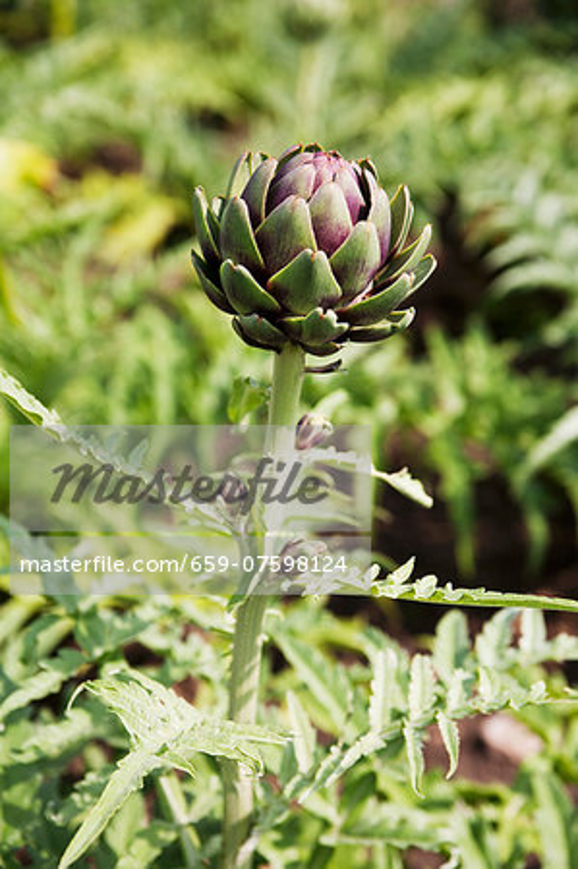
* **the artichoke depth from viewpoint:** 20.2 in
* **width of the artichoke in scene:** 3.5 in
